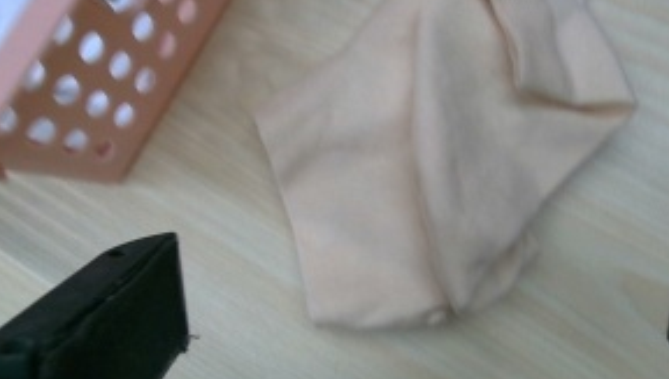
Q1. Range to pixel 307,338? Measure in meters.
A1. Approximately 0.194 m

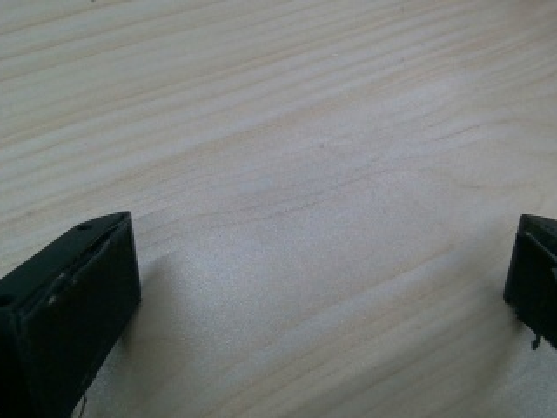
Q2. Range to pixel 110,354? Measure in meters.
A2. Approximately 0.094 m

